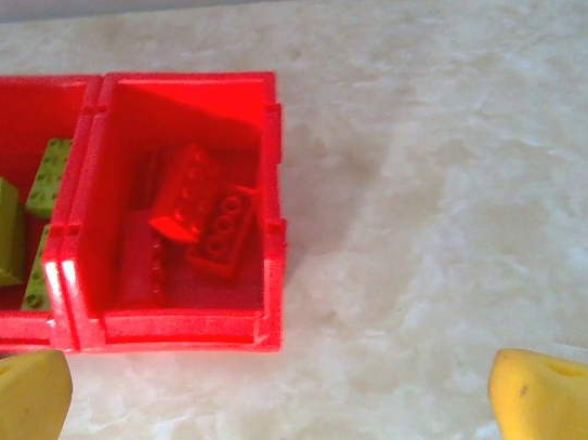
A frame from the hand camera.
I'm trying to figure out if the spot at pixel <557, 174> or the spot at pixel <20, 243> is closer to the camera. Which?

The spot at pixel <20, 243>.

At what distance from the camera does the spot at pixel <12, 2> appear? Give it in millimetres.

430mm.

distance the spot at pixel <12, 2> and the spot at pixel <165, 81>
Give it in millimetres.

287mm.

Estimate the distance from the camera to the spot at pixel <433, 212>. Give it in millimetres.

337mm.

Give the depth of the spot at pixel <498, 230> relative to the camera. Give it in millimetres.

331mm.

If you stretched a string from the spot at pixel <20, 243> straight to the spot at pixel <433, 212>, how long would it be? Give it in millimetres.

307mm.

What's the camera's distance to the spot at pixel <164, 115>? Give it in millimetres.

310mm.

The spot at pixel <165, 81> is how far from the camera? Give it in millimetres.

287mm.

